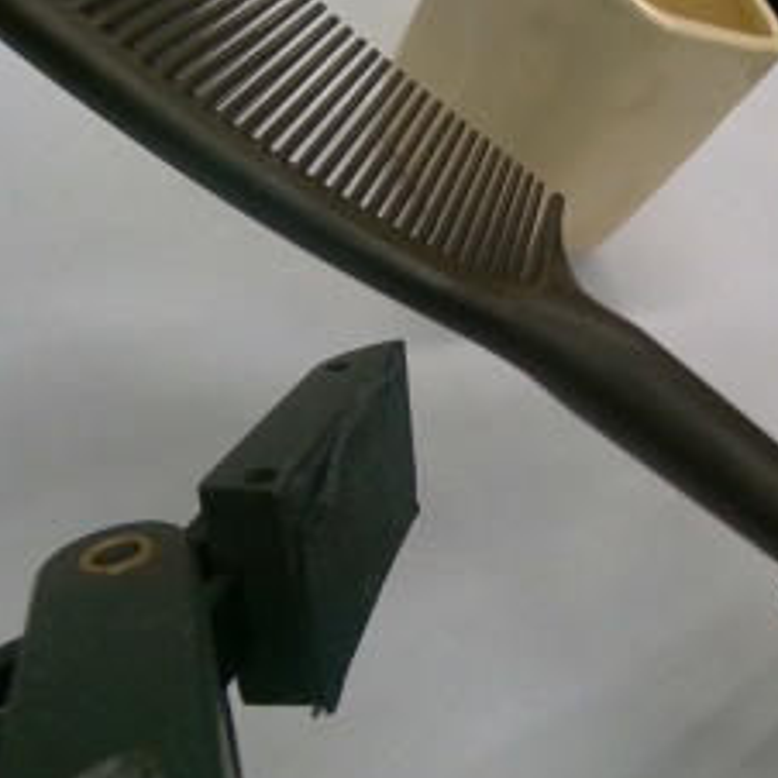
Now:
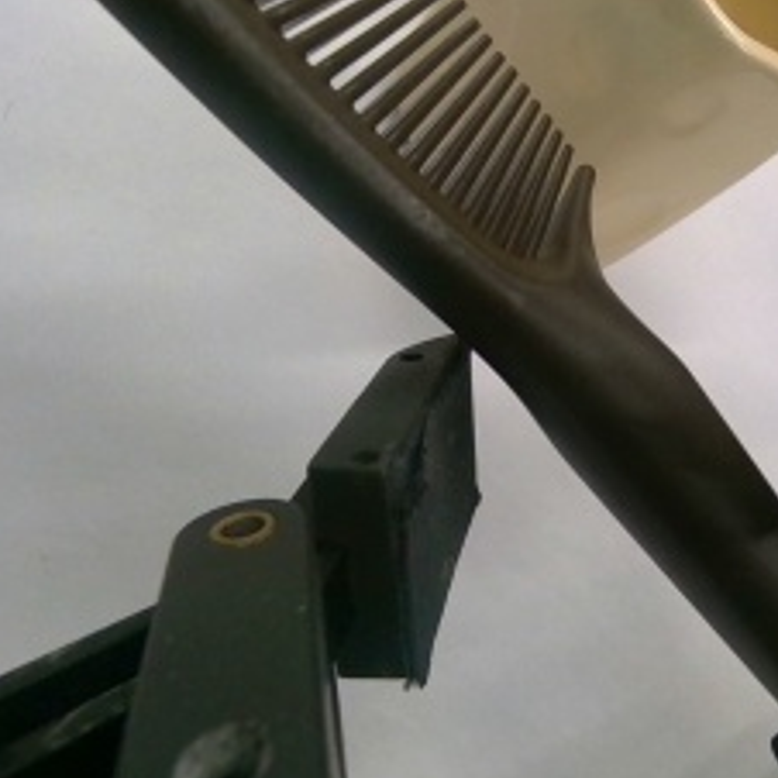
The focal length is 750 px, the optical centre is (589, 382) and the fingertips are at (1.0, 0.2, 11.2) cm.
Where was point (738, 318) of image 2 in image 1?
[737, 273]
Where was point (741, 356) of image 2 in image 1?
[746, 308]
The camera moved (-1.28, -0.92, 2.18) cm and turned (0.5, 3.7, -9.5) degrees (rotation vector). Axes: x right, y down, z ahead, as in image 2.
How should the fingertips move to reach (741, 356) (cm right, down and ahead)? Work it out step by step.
Match in image 1: (746, 308)
Lens distortion: small
With the camera's turn undone = (746, 308) rotated by (-0.5, -3.7, 9.5) degrees = (706, 338)
Parallax in x = 706 − 741 = -35 px
Pixels from centre = 706 − 589 = 117 px
Depth = (focal length × move right − pixels from centre × move ahead) ÷ parallax = (750 × (-1.28) − 117 × 2.18) ÷ (-35) = (-960 − 255.06) ÷ (-35) = -1215.06 ÷ (-35) = 34.7 cm
Right of the camera = (x − centre x) × depth ÷ focal length = (741 − 589) × 34.7 ÷ 750 = 7.0 cm
Down from the camera = (y − centre y) × depth ÷ focal length = (356 − 382) × 34.7 ÷ 750 = -1.2 cm
Offset = (right, down, depth) − fingertips = (7.0, -1.2, 34.7) − (1.0, 0.2, 11.2) = (6.0, -1.4, 23.5) cm
Between the fingers? no
